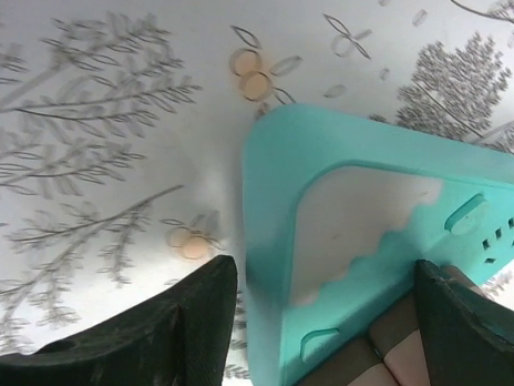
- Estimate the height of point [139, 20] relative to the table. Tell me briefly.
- Point [139, 20] is 0 mm above the table.
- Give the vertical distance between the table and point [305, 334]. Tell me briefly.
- Measured up from the table, point [305, 334] is at 42 mm.
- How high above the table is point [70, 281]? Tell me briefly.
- Measured up from the table, point [70, 281] is at 0 mm.
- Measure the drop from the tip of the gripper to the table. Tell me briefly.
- The tool tip's height over the table is 26 mm.
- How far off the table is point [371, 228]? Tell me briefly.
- Measured up from the table, point [371, 228] is at 46 mm.
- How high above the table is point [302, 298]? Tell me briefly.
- Relative to the table, the height of point [302, 298] is 45 mm.
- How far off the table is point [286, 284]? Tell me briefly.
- Point [286, 284] is 46 mm above the table.
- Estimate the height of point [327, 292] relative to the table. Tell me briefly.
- Relative to the table, the height of point [327, 292] is 44 mm.
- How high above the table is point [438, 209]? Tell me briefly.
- Point [438, 209] is 43 mm above the table.
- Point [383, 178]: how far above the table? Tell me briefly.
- Measured up from the table, point [383, 178] is at 48 mm.
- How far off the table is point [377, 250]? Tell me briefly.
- Point [377, 250] is 44 mm above the table.
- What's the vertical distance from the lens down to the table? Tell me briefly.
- The lens's height over the table is 136 mm.
